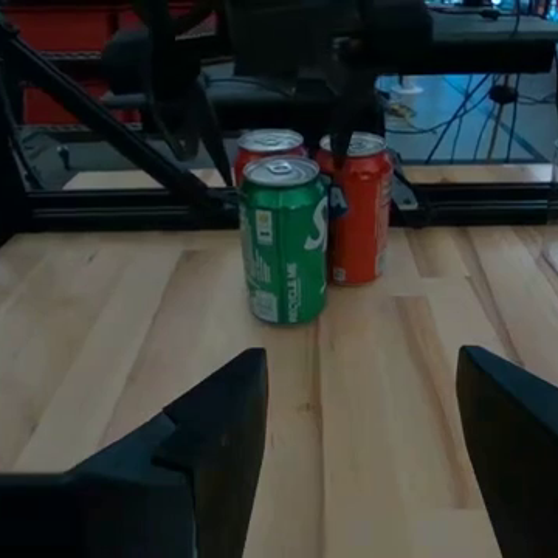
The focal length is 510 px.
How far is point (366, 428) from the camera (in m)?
0.316
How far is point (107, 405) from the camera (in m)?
0.337
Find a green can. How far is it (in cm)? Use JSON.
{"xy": [284, 192], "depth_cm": 34.1}
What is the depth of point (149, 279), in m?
0.467
